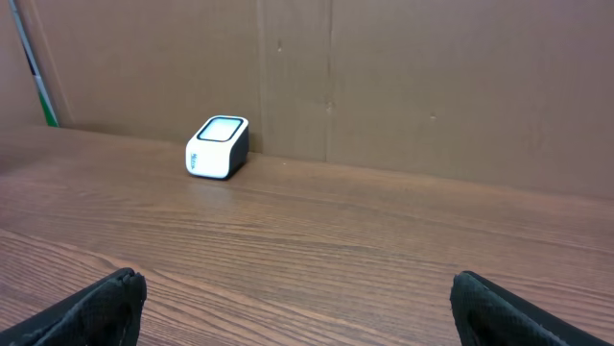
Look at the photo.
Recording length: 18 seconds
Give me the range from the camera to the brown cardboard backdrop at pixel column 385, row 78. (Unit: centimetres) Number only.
56

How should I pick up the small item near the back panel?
Grip it gently by its opposite sides and lift it straight up.

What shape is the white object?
A box with rounded edges

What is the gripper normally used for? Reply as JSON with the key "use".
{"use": "grasping and holding objects"}

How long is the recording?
18 seconds

